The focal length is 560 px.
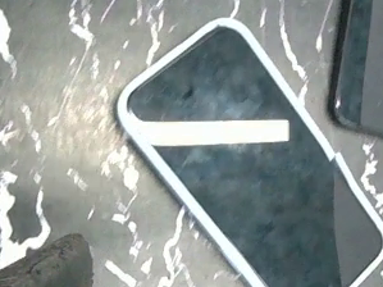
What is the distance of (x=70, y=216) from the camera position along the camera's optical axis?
0.256 metres

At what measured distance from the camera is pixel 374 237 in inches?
11.25

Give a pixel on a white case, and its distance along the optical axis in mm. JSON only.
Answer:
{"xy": [251, 173], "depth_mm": 267}

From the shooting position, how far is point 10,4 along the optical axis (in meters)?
0.256

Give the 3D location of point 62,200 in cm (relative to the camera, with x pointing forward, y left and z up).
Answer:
(25.6, 5.7, -2.6)

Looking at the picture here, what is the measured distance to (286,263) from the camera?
10.58 inches

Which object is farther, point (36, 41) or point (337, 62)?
point (337, 62)

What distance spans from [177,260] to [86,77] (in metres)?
0.095

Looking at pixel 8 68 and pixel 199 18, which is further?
pixel 199 18

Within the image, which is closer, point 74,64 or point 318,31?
point 74,64

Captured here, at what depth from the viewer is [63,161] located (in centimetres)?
25.7

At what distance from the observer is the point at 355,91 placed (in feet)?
0.953

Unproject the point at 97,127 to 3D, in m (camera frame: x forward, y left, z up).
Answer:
(0.262, 0.041, 0.007)

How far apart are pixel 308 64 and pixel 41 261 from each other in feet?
0.666

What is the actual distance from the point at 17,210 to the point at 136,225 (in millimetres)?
52

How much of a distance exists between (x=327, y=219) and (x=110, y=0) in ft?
0.488

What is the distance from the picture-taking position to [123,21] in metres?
0.268

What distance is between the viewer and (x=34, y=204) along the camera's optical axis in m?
0.253
